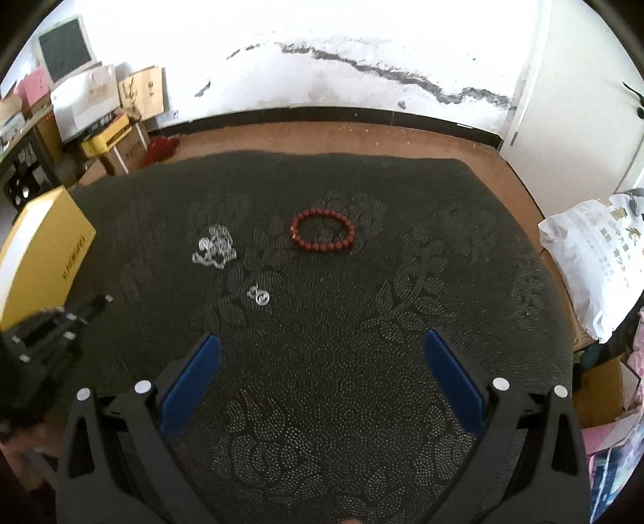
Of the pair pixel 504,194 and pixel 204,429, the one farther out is pixel 504,194.
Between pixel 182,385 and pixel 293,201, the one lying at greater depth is pixel 293,201.
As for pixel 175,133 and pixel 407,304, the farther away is pixel 175,133.
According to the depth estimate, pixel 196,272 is 24 cm from the camera.
